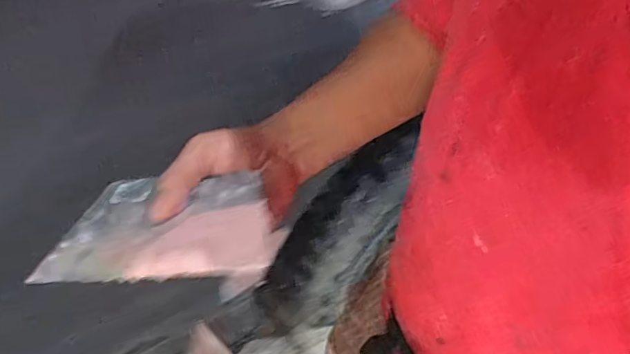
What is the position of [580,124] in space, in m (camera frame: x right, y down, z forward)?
(0.120, -0.024, 0.227)

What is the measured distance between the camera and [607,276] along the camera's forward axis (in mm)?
229

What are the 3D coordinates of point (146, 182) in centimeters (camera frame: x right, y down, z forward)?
(-12.4, 0.4, 37.0)

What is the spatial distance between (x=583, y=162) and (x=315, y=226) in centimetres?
77.4

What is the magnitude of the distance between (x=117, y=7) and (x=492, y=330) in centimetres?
39.1

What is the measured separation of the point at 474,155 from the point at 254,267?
0.481 feet

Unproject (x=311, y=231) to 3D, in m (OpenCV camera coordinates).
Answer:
(-0.007, 0.107, 0.988)

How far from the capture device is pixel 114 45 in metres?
0.446

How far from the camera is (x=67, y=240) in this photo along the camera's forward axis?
1.092 ft

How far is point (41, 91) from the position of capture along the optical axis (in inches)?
16.91

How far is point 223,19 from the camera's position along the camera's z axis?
1.603 ft

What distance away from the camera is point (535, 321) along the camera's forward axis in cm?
28.6

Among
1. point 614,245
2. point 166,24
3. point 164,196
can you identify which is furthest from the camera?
point 166,24

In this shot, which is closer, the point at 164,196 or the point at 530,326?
the point at 530,326

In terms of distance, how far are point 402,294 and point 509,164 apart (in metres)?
0.195

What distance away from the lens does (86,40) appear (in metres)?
0.432

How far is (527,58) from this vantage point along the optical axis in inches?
9.94

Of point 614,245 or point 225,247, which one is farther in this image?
point 225,247

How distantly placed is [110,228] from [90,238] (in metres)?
0.013

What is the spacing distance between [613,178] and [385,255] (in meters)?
0.515

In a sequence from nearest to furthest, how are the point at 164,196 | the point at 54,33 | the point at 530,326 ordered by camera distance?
1. the point at 530,326
2. the point at 164,196
3. the point at 54,33

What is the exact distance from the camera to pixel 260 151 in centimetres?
38.1
